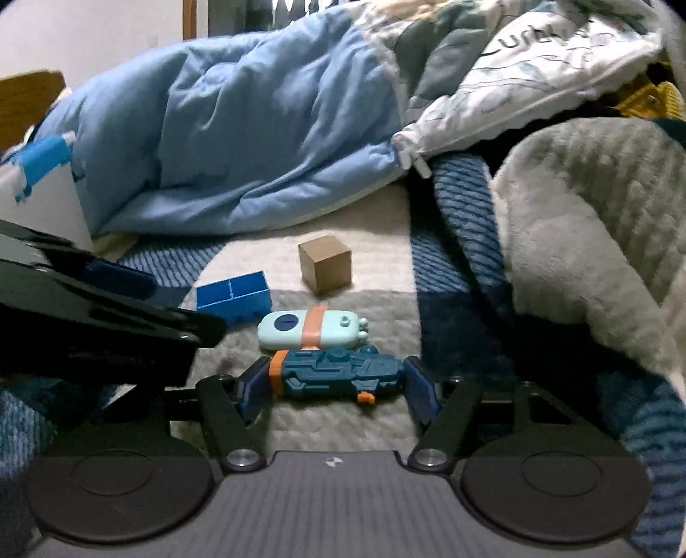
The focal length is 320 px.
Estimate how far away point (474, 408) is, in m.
0.077
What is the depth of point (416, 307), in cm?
20.1
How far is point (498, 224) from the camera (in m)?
0.193
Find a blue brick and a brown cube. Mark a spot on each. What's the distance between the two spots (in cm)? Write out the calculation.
Blue brick: at (233, 295), depth ≈ 20.3 cm
Brown cube: at (325, 265), depth ≈ 21.6 cm
Offset across the image ≈ 6.3 cm
Depth offset = 21.6 − 20.3 = 1.3 cm
Total distance = √(offset across the image² + depth offset²) = √(6.3² + 1.3²) = 6.4 cm
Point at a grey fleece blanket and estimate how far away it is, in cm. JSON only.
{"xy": [578, 214], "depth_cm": 12.5}
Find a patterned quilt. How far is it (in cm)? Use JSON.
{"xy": [536, 72], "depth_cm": 18.3}
